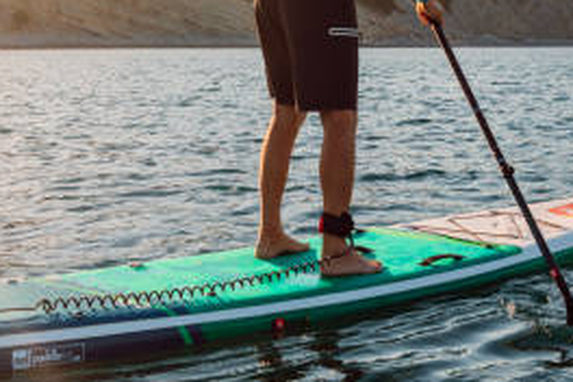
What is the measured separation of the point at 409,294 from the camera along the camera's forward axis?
578 centimetres

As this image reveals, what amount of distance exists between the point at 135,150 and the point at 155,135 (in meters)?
2.02

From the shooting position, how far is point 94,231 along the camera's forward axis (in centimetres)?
830

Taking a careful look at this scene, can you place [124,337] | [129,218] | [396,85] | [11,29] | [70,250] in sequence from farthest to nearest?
1. [11,29]
2. [396,85]
3. [129,218]
4. [70,250]
5. [124,337]

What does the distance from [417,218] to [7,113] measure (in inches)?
506

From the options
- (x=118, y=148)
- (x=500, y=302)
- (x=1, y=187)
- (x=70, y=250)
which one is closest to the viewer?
(x=500, y=302)

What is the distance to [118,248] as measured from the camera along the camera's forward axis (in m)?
7.60

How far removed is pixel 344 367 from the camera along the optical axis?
4.74m

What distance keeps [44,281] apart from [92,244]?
7.39ft

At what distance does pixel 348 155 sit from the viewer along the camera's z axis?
17.9 ft

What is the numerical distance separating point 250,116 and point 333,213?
14435mm

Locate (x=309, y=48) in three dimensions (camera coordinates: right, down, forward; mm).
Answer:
(135, -842, 5328)

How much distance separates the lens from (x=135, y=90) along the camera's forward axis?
1070 inches

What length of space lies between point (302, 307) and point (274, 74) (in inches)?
58.2

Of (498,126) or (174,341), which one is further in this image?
(498,126)

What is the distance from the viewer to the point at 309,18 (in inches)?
209

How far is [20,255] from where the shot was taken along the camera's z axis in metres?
7.44

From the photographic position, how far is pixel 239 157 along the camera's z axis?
13.3 meters

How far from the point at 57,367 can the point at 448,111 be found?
684 inches

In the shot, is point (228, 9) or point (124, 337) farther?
point (228, 9)

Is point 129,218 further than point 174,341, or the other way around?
point 129,218

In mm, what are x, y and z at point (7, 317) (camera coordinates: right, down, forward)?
(-1434, 645, 4844)

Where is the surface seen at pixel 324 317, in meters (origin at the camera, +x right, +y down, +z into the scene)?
(0.23, 0.74, 5.43)
